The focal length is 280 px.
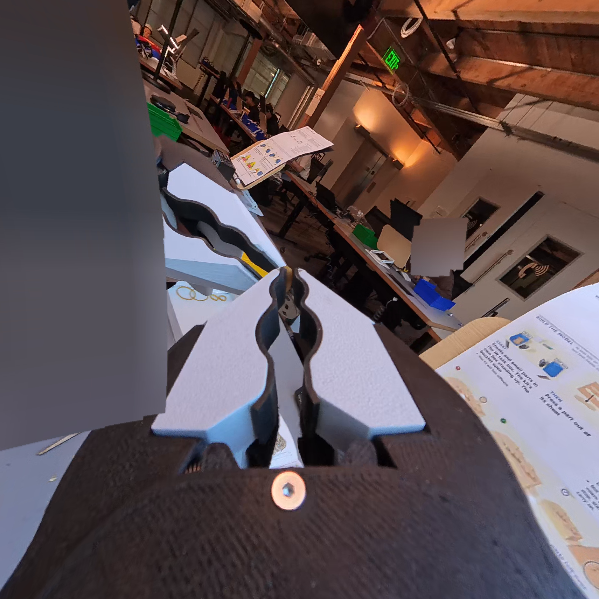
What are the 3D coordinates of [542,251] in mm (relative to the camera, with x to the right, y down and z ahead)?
(3225, -634, 3831)

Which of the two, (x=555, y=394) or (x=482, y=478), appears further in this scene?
(x=555, y=394)

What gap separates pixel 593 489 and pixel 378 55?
246.13 inches

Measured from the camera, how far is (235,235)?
165 mm

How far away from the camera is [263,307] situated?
0.103 meters

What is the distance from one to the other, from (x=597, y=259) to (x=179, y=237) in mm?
4906

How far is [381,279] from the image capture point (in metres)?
2.158

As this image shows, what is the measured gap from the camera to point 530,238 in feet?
12.938

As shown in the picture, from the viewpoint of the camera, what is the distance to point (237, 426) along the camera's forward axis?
6.7 cm

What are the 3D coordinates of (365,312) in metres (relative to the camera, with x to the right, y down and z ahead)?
(0.724, 0.143, 3.190)

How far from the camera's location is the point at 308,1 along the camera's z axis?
389.9 cm

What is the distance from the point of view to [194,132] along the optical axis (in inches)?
64.60

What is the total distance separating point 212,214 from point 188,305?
17.56 inches

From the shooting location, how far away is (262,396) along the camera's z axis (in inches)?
2.82

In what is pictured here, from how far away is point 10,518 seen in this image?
241mm

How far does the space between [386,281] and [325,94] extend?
14.441 feet

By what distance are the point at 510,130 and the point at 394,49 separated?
2351 mm

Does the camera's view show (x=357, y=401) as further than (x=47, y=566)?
Yes

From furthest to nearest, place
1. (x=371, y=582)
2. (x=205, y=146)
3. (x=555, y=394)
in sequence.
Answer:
(x=205, y=146) → (x=555, y=394) → (x=371, y=582)

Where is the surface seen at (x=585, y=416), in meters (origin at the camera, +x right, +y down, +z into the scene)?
(0.351, 0.144, 0.359)

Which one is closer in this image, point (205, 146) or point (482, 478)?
point (482, 478)

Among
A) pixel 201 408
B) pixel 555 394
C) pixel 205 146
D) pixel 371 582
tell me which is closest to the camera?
pixel 371 582

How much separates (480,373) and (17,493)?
0.565 meters
